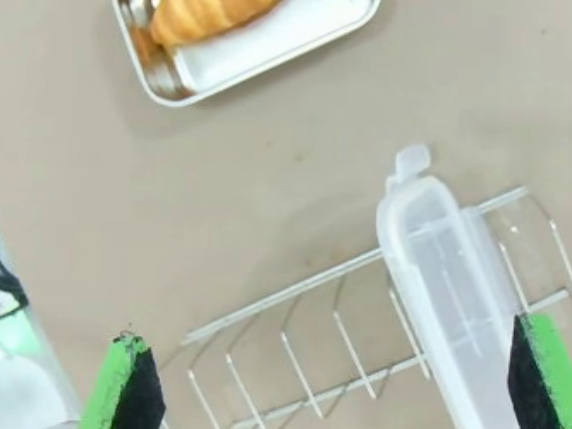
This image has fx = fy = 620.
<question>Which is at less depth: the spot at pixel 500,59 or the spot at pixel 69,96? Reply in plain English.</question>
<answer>When the spot at pixel 500,59 and the spot at pixel 69,96 are compared by distance to the camera, the closer is the spot at pixel 500,59.</answer>
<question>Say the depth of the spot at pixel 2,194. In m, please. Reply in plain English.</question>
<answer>The camera is separated from the spot at pixel 2,194 by 0.553 m.</answer>
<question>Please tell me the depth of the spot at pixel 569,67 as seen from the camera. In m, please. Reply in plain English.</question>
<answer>Along the camera's viewing axis, the spot at pixel 569,67 is 0.422 m out.</answer>
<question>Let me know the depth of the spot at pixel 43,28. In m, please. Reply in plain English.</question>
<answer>From the viewpoint of this photo, the spot at pixel 43,28 is 0.521 m away.</answer>
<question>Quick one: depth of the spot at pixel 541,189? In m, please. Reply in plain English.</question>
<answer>Relative to the camera, the spot at pixel 541,189 sits at a depth of 0.438 m.</answer>
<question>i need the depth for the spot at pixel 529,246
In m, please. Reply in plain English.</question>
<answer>The z-distance from the camera to the spot at pixel 529,246 is 0.445 m.</answer>
